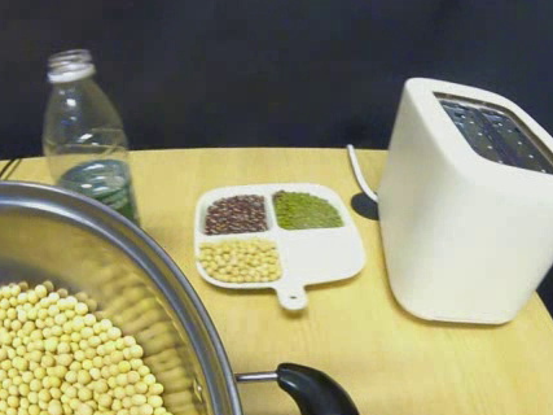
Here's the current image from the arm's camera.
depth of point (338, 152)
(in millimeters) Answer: 608
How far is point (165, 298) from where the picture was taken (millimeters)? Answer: 153
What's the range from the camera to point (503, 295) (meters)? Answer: 0.286
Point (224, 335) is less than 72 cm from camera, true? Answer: yes
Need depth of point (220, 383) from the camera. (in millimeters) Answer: 121
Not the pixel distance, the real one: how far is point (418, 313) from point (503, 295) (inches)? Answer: 2.8
